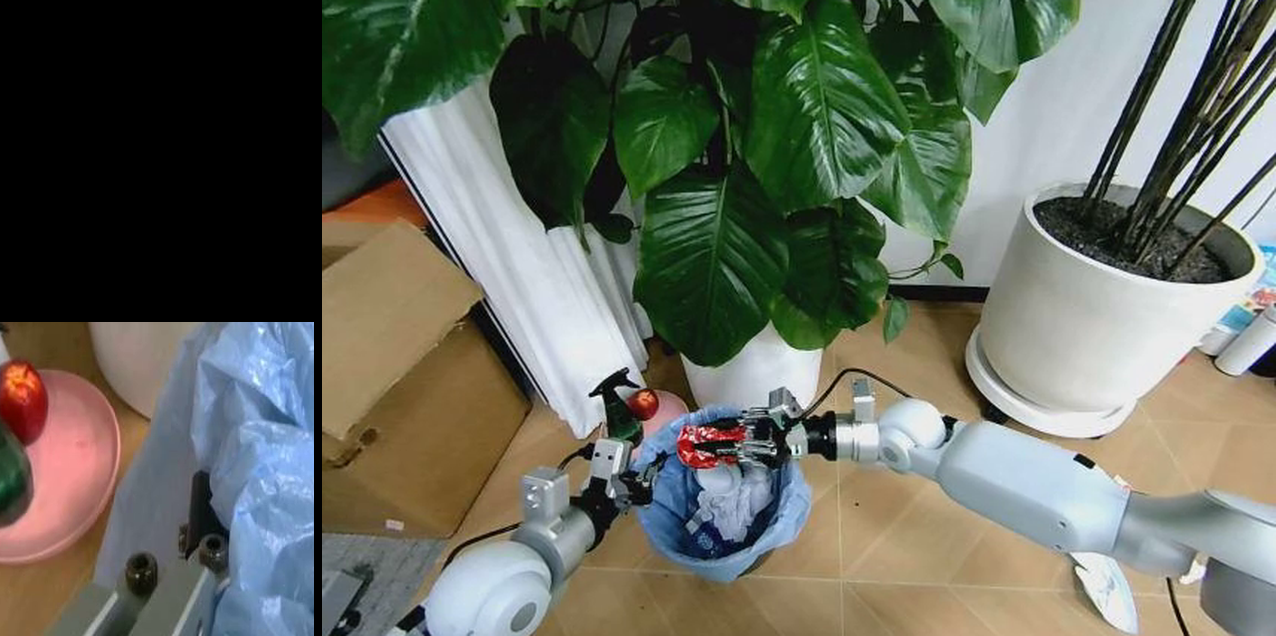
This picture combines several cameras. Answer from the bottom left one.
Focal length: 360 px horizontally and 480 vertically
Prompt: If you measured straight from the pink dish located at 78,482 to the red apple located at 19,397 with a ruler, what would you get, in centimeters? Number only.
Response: 9.8

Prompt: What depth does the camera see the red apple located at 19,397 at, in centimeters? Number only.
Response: 44.6

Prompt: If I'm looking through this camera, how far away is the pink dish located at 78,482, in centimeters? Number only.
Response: 47.1

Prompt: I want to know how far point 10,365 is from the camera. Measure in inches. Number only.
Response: 17.8

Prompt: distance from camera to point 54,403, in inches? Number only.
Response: 20.3

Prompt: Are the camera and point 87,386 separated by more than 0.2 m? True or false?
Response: True

